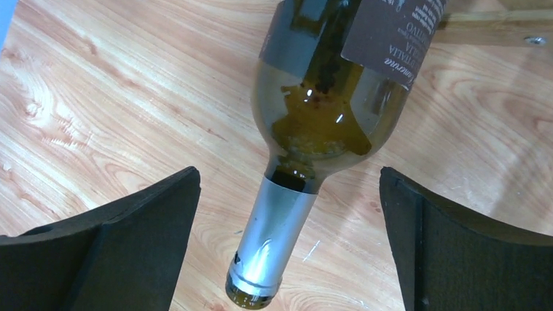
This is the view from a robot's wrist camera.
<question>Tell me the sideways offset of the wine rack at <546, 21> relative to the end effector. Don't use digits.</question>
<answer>Right: ninety-eight millimetres</answer>
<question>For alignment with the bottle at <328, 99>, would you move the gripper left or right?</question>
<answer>Right</answer>
